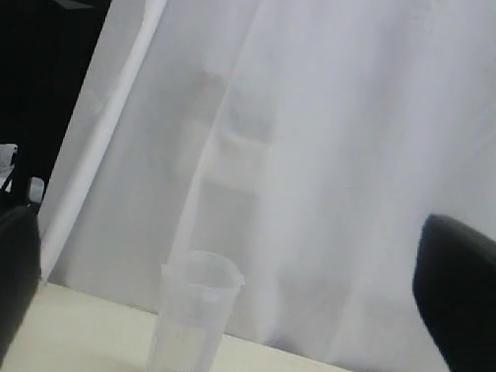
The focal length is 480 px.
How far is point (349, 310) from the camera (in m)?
0.685
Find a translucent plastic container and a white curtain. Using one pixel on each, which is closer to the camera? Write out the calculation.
Translucent plastic container: pixel (194, 327), depth: about 48.8 cm
White curtain: pixel (345, 120), depth: about 63.1 cm
Depths: 48.8 < 63.1
Closer to the camera: translucent plastic container
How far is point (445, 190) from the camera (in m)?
0.645
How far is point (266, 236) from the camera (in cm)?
66.0
